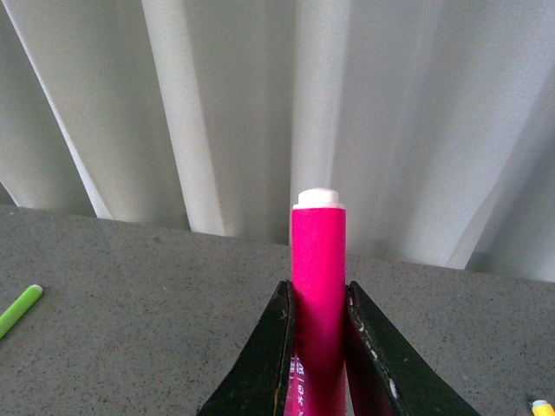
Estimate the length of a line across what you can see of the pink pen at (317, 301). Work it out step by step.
Real size ≈ 1.3 cm
Endpoints: (296, 301), (344, 302)
Size in pixels = √((344 − 296)² + (302 − 301)²) = 48 px
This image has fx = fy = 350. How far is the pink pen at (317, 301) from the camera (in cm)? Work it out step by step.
Distance from the camera = focal length × real size / size in pixels = 350 × 1.3 / 48 = 9.5 cm
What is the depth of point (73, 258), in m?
0.449
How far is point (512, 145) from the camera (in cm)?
31.2
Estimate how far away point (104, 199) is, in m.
0.482
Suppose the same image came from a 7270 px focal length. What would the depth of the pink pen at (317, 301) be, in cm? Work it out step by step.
Distance from the camera = focal length × real size / size in pixels = 7270 × 1.3 / 48 = 196.9 cm
